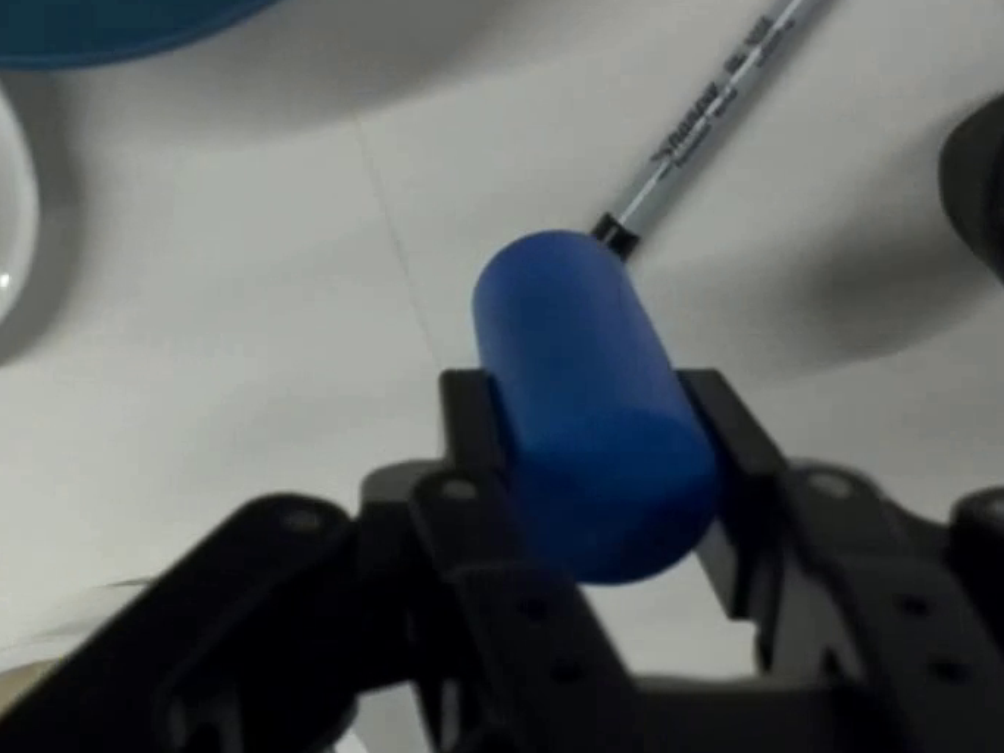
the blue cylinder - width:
2.6cm
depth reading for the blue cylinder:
14.0cm
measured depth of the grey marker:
28.3cm
